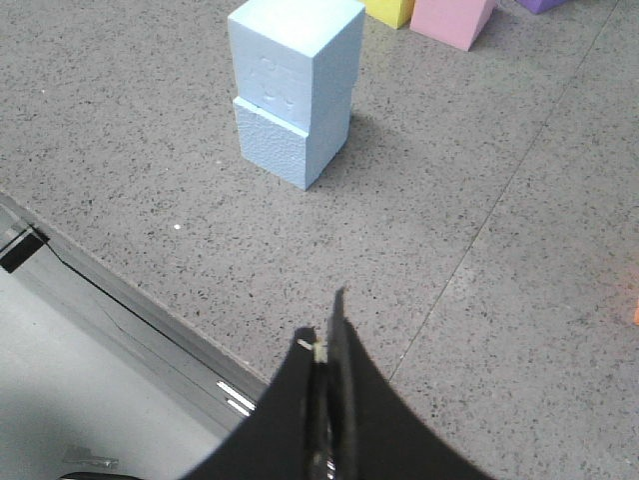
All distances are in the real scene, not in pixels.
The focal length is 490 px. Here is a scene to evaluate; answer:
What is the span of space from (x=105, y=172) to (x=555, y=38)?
423 mm

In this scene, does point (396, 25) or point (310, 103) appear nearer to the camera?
point (310, 103)

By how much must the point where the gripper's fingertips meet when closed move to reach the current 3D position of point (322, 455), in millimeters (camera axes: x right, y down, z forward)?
(-2, 10, -25)

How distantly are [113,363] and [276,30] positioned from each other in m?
1.036

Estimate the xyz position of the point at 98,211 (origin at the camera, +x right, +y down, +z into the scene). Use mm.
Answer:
(-155, -12, 352)

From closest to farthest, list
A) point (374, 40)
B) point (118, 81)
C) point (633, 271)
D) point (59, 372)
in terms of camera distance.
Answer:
point (633, 271) < point (118, 81) < point (374, 40) < point (59, 372)

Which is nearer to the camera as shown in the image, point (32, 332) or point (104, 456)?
point (104, 456)

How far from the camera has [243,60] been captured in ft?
0.996

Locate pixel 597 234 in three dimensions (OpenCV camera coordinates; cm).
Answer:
(20.3, 0.4, 35.7)

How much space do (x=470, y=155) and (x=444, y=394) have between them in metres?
0.191

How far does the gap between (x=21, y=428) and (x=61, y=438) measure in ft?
0.298

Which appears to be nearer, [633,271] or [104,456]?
[633,271]

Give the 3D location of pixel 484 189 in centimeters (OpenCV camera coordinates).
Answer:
(12.8, -3.0, 37.5)

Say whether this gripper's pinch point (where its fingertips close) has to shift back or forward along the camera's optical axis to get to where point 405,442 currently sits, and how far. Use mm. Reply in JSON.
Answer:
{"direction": "back", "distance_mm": 48}

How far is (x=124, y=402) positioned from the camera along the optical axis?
42.48 inches

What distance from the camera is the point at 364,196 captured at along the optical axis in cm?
36.7

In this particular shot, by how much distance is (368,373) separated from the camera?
0.090m

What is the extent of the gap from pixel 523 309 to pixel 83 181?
0.323 m

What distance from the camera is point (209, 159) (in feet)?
1.250

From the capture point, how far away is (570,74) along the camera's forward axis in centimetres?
44.8

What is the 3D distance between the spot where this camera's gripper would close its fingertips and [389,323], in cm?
20.6

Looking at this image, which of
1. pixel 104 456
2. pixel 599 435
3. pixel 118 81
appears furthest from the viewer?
pixel 104 456

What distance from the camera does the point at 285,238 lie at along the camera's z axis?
34.6 centimetres

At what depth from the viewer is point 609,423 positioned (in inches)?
11.35

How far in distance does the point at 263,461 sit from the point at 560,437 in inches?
10.92

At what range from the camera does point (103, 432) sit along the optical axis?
1.048 meters

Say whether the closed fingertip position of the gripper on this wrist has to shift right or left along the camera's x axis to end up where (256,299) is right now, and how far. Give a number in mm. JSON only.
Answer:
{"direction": "left", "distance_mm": 42}
